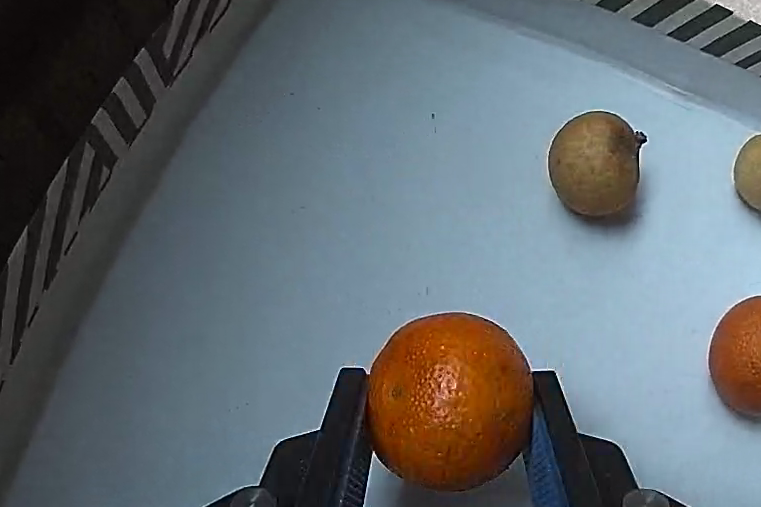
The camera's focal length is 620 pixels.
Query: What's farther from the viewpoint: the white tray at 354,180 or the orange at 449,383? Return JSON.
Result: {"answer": "white tray"}
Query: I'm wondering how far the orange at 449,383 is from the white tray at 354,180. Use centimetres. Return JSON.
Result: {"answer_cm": 8.6}
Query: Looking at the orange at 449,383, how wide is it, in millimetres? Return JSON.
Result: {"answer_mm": 29}
